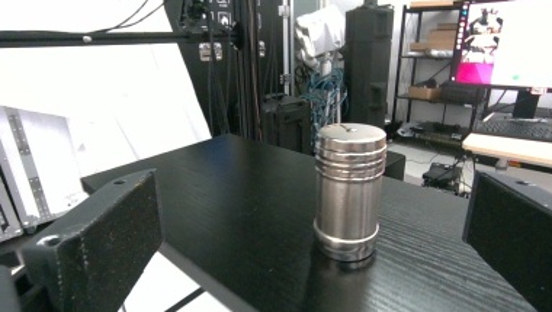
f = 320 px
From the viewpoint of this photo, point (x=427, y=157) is 268.2 cm away.
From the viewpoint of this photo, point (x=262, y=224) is 23.9 cm away.
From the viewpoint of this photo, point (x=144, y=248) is 8.4 cm away.
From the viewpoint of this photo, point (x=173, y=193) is 29.1 cm away.
